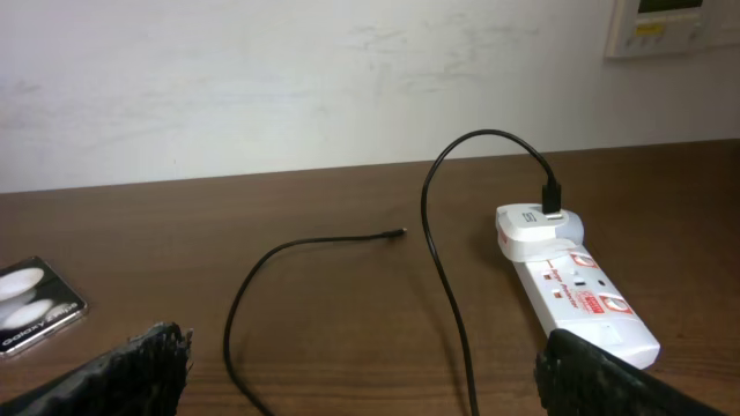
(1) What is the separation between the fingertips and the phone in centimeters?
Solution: The Euclidean distance from the gripper fingertips to the phone is 43.9 centimeters.
